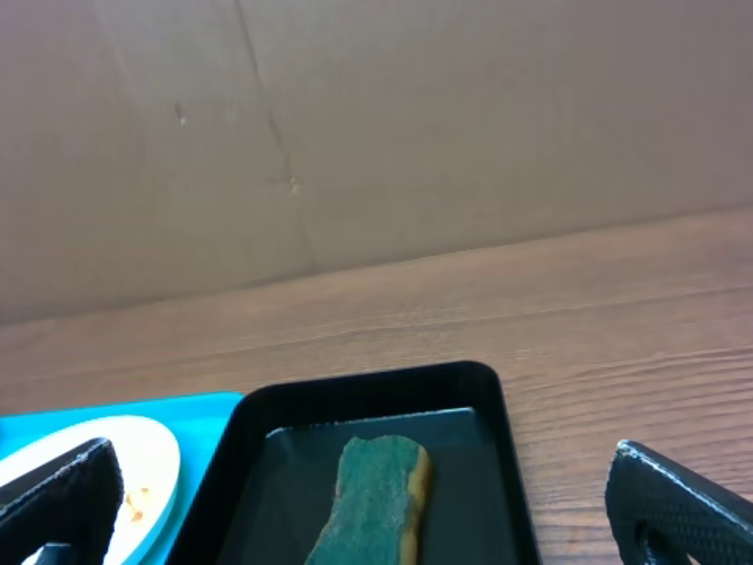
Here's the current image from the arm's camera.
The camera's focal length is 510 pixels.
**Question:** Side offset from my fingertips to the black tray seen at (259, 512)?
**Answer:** left by 6.5 cm

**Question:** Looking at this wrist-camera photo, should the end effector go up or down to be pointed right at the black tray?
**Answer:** down

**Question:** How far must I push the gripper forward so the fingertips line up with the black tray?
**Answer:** ~15.8 cm

